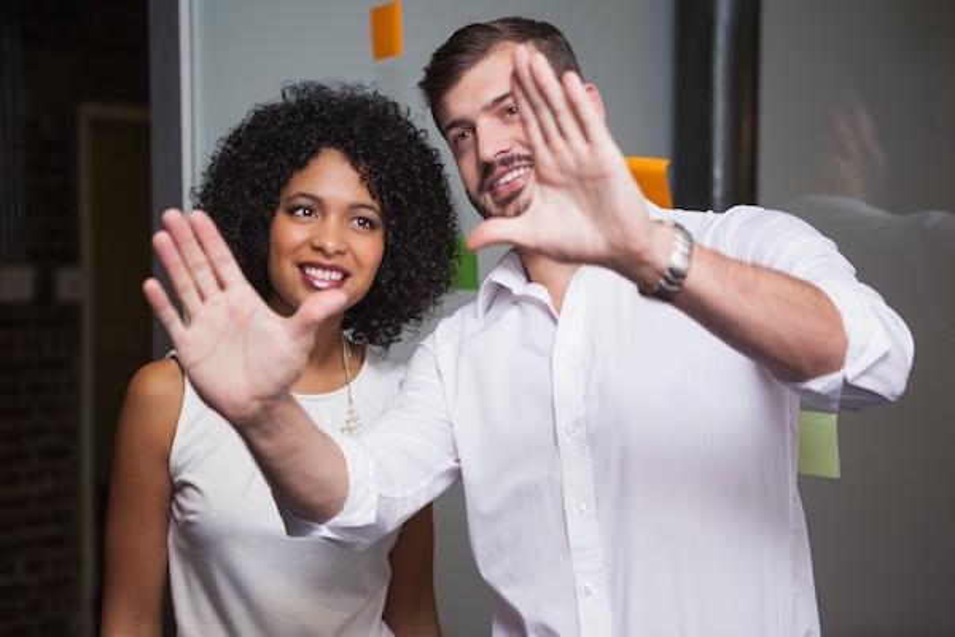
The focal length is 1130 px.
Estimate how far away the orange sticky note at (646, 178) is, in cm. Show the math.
Endpoints: (662, 157), (662, 207)
True size ~ 8.9 cm
Size in the image = 207 - 157 = 50 px
Distance from the camera = focal length * true size / size in the image = 1130 * 8.9 / 50 = 201.1 cm
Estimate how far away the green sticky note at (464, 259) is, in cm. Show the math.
Endpoints: (463, 236), (459, 290)
True size ~ 10.1 cm
Size in the image = sqrt((463 - 459)**2 + (290 - 236)**2) = 54 px
Distance from the camera = focal length * true size / size in the image = 1130 * 10.1 / 54 = 211.4 cm
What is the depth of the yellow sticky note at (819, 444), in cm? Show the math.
Endpoints: (819, 411), (819, 477)
True size ~ 11.0 cm
Size in the image = 477 - 411 = 66 px
Distance from the camera = focal length * true size / size in the image = 1130 * 11.0 / 66 = 188.3 cm
